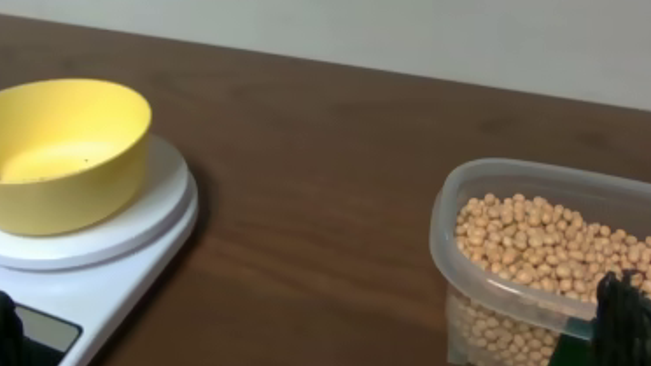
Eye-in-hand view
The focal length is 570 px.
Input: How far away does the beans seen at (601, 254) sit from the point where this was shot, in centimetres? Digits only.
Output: 29.4
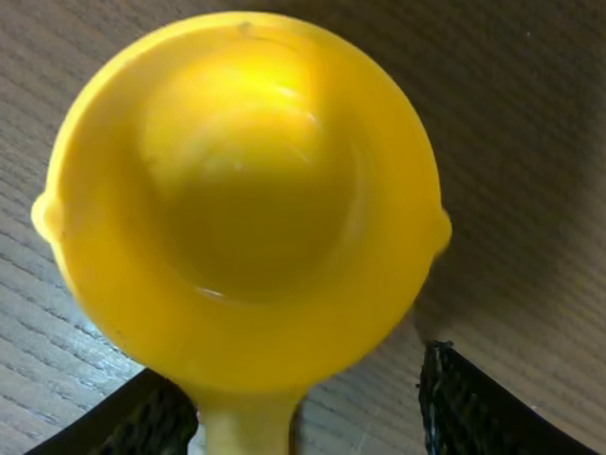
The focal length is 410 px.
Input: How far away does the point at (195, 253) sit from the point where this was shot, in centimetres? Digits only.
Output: 9.4
